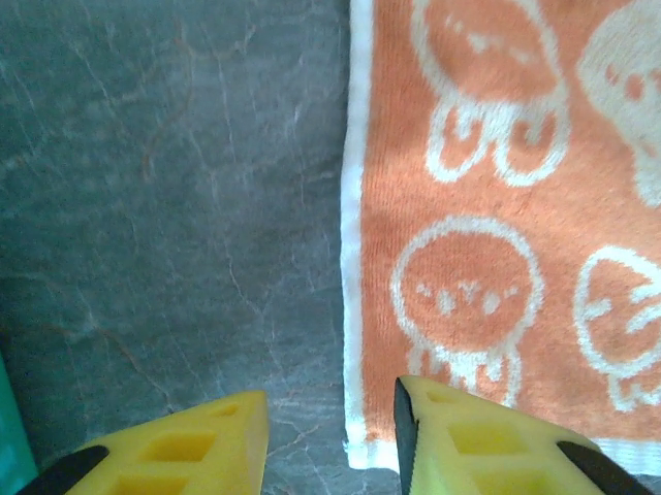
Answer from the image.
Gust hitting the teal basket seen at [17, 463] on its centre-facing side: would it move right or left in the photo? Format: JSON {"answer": "left"}
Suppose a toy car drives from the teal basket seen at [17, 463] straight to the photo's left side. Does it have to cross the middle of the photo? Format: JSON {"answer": "no"}
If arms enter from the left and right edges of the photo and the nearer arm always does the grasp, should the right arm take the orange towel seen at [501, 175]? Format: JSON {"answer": "yes"}
